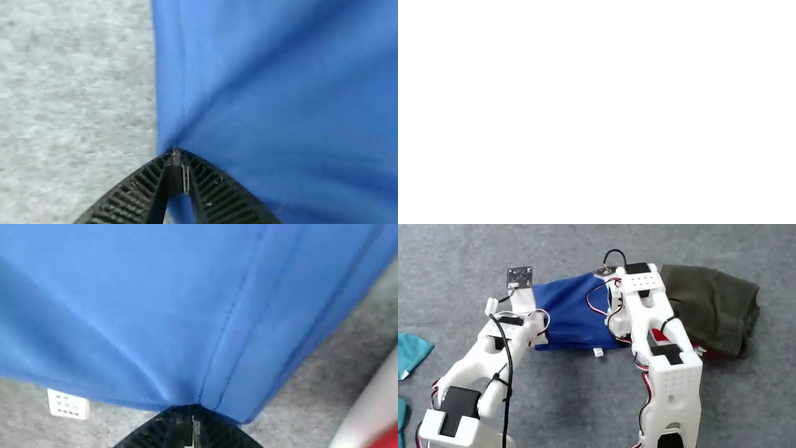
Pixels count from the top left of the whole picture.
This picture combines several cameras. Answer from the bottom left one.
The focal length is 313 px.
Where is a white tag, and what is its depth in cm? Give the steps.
Location: (67, 404)
Edges: (48, 402), (89, 408)
Size in pixels = √((89 - 48)² + (408 - 402)²) = 41 px
Real size ≈ 1.9 cm
Distance = focal length × real size / size in pixels = 313 × 1.9 / 41 = 14.5 cm
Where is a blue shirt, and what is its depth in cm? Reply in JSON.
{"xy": [166, 299], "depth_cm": 10.1}
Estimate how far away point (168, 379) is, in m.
0.124
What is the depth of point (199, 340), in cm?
11.0
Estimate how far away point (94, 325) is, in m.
0.112
